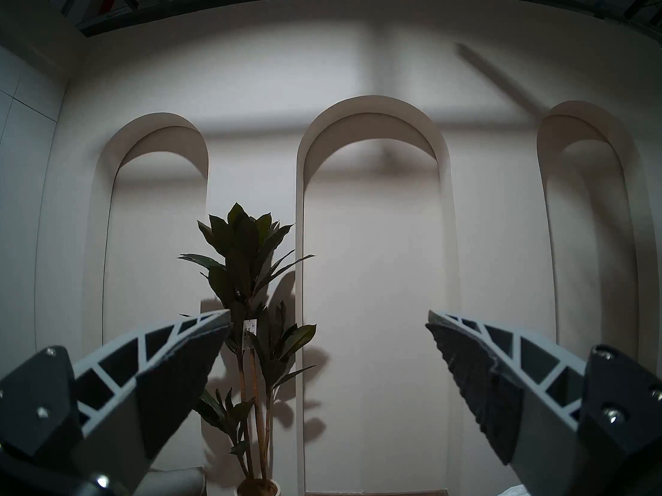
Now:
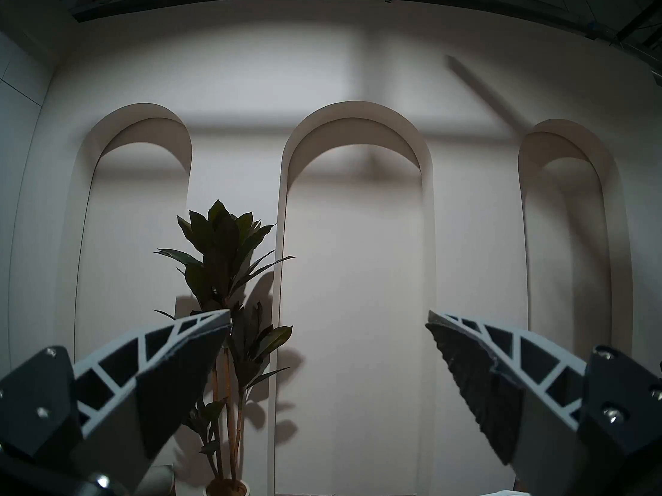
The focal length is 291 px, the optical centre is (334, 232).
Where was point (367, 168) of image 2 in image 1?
[383, 162]
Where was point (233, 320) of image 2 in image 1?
[257, 321]
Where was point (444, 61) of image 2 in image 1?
[455, 49]
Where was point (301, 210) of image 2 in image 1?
[319, 209]
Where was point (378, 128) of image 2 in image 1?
[392, 121]
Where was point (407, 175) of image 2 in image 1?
[424, 167]
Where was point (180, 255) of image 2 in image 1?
[202, 259]
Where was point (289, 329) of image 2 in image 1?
[313, 327]
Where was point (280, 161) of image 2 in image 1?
[295, 161]
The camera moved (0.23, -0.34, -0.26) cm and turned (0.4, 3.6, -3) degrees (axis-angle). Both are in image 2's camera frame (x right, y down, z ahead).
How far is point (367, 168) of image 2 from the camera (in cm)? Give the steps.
Match in image 1: (383, 162)
Lens distortion: small
Corrected for the turn = (383, 162) rotated by (-0.4, -3.6, 3) degrees = (368, 167)
Parallax in x = 368 - 367 = 1 px, too small to triangulate
Depth ≈ 171.6 cm
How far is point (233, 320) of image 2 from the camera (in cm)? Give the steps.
Match in image 1: (257, 321)
Lens distortion: small
Corrected for the turn = (257, 321) rotated by (-0.4, -3.6, 3) degrees = (232, 320)
Parallax in x = 232 - 233 = -1 px, too small to triangulate
Depth ≈ 125.6 cm
